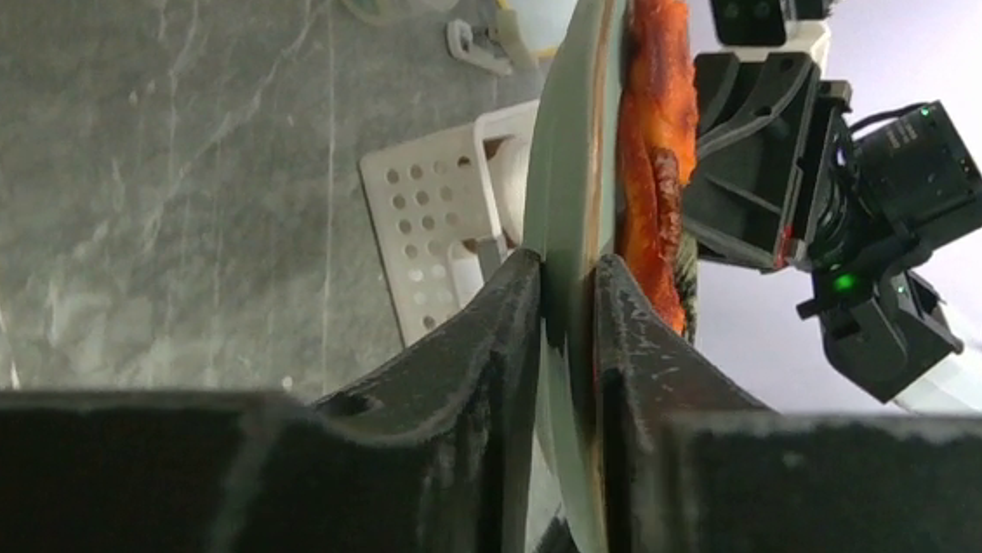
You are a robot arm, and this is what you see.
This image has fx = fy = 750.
A puck slides from the food seen at (656, 108) horizontally toward the left border of the image. Will it go over the image's central vertical line?
yes

Rotating the image by a half turn, which half holds the food seen at (656, 108), left or right?
left

